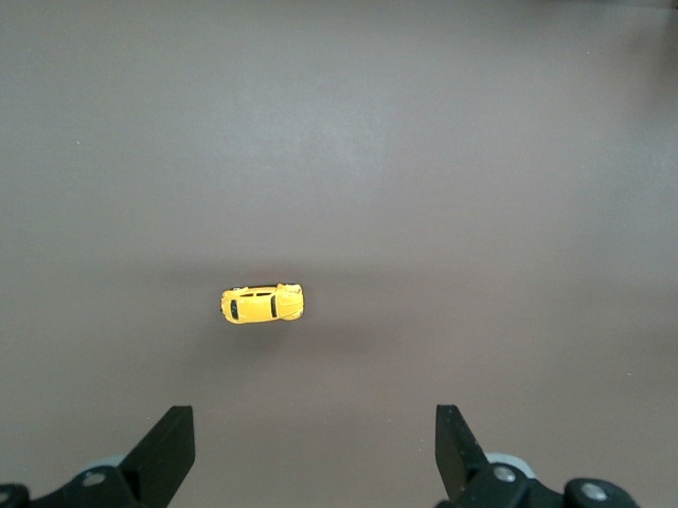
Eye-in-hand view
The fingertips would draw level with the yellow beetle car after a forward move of 35.3 cm.
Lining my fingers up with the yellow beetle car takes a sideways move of 9.9 cm to the left.
